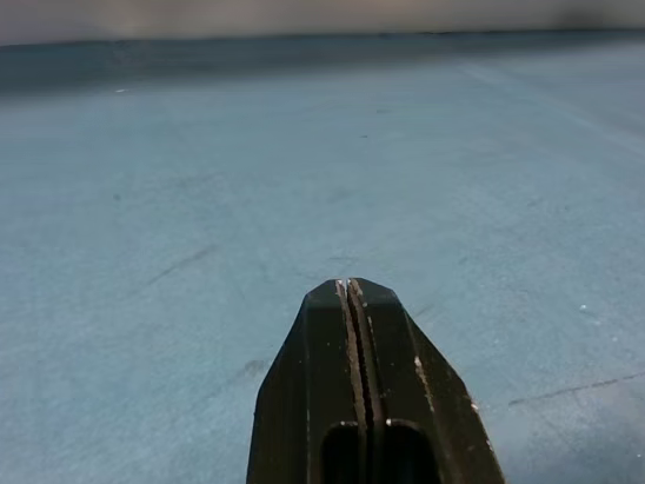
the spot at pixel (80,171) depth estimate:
24.6 cm.
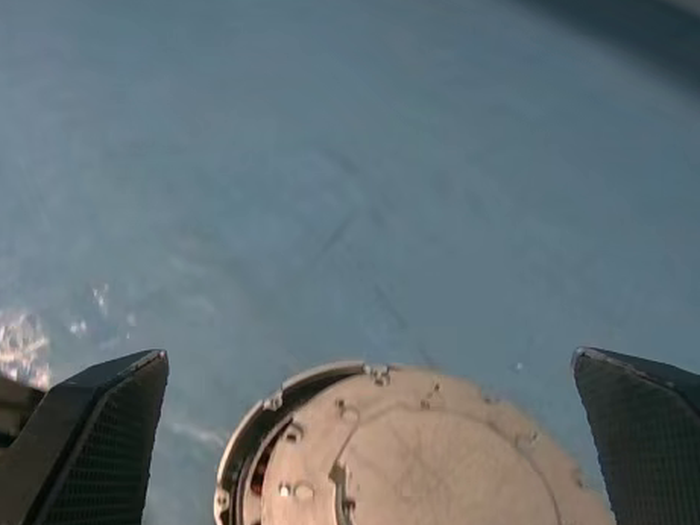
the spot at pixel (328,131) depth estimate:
34.7 cm.
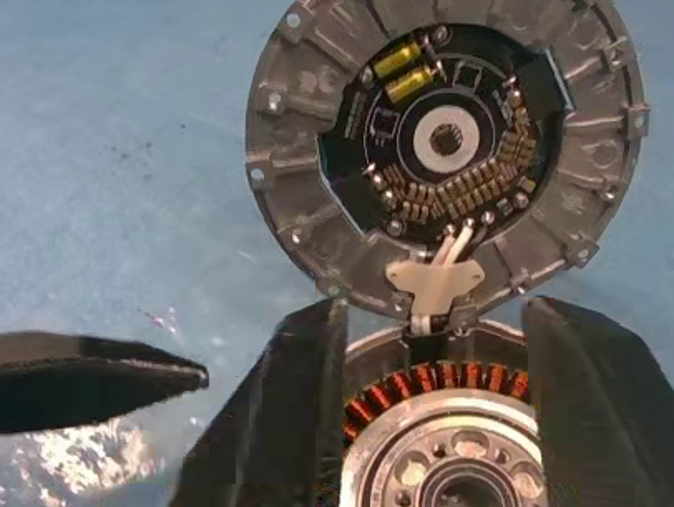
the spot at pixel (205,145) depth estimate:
27.6 cm.
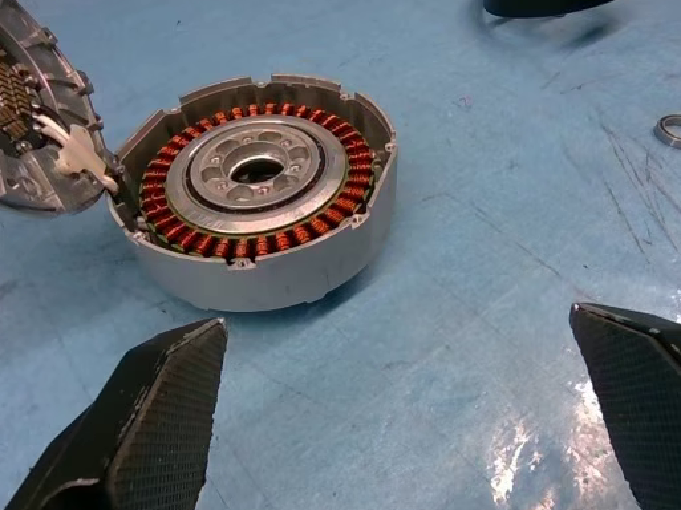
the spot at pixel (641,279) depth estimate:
17.0 cm.
